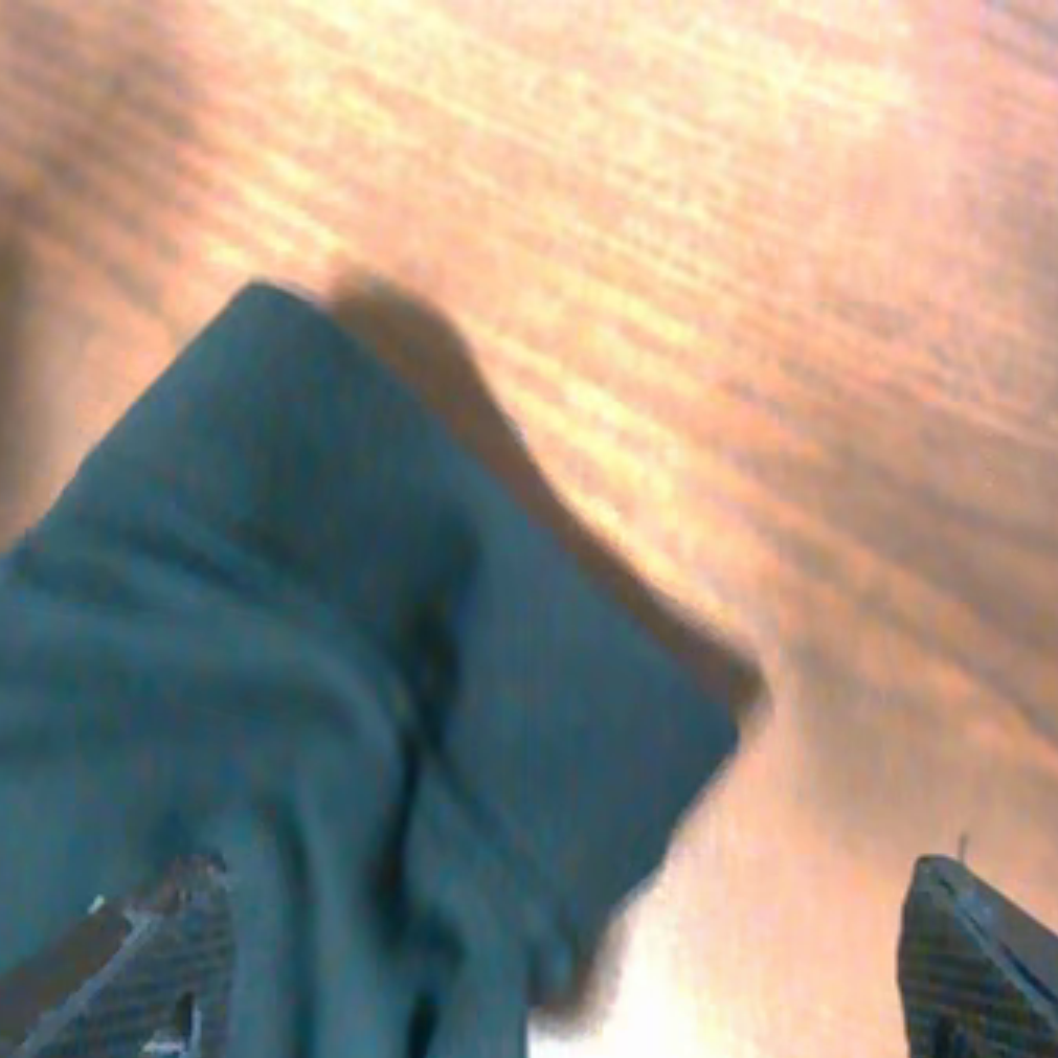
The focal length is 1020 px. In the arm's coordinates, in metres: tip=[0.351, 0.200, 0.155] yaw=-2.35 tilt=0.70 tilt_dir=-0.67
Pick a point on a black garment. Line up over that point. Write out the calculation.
Black garment: at (287, 670)
Spot straight below the gripper: (629, 877)
Error right in the picture ≈ -0.084 m
Error up in the picture ≈ 0.049 m
Picture right, in the arm's axes = (cos(yaw), sin(yaw)) = (cos(-2.35), sin(-2.35)) = (-0.703, -0.711)
Picture up, in the arm's axes = (-sin(yaw), cos(yaw)) = (0.711, -0.703)
Move = error right · picture right + error up · picture up = -0.084 · (-0.703, -0.711) + 0.049 · (0.711, -0.703) = (0.094, 0.025) m
Target = tip + move = (0.351, 0.200) + (0.094, 0.025) = (0.445, 0.225) m
Distance to move = √(0.094² + 0.025²) = 0.097 m
Lined up before moving (within 0.02 m)? 0.097 ≥ 0.02, so no
